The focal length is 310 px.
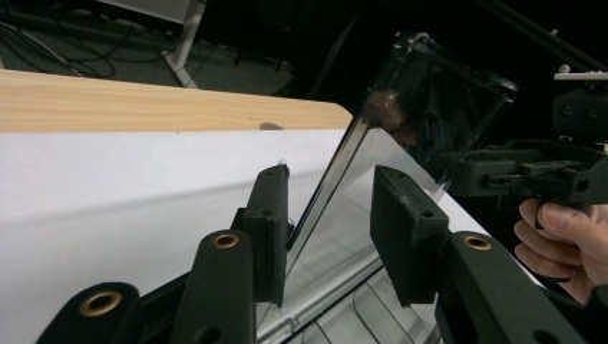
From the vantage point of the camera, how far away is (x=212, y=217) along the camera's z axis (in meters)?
0.221

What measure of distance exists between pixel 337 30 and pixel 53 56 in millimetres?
1149

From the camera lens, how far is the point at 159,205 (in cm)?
20.5

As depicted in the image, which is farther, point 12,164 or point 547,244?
point 547,244

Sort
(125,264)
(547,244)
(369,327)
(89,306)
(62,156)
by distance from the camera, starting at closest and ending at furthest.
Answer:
1. (89,306)
2. (125,264)
3. (62,156)
4. (369,327)
5. (547,244)

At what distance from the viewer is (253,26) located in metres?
2.097

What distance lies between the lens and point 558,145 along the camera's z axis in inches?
9.31

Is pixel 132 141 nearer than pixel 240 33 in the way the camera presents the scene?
Yes

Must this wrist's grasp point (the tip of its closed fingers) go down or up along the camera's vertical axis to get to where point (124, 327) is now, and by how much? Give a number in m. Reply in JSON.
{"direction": "down", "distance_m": 0.017}

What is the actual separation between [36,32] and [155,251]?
5.239 ft

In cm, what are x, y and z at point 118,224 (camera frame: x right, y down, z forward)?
(-10.8, 3.0, 18.0)

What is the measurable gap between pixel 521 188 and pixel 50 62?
155.5 centimetres

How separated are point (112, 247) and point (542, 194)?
0.274 meters

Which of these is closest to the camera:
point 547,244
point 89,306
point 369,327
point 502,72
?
point 89,306

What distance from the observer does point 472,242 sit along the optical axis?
0.225ft

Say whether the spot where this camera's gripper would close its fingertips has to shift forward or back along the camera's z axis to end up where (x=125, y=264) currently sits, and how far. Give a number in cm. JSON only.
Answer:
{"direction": "forward", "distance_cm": 5.3}

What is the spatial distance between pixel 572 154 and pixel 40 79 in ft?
1.367

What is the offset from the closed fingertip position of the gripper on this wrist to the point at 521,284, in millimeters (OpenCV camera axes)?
(30, 13, -58)

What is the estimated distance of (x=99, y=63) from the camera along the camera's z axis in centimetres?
132.8

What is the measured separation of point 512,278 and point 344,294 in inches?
4.98

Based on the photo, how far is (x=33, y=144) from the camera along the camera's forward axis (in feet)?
0.615

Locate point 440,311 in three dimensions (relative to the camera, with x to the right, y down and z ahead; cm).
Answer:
(3.1, 3.2, 7.1)

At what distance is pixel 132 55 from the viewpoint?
59.15 inches

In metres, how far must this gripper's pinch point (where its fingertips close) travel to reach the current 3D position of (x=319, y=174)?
0.226

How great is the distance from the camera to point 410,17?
1.157m

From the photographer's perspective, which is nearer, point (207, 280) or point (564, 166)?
point (207, 280)

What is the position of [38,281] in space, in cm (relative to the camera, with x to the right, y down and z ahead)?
(-12.2, 5.0, 14.1)
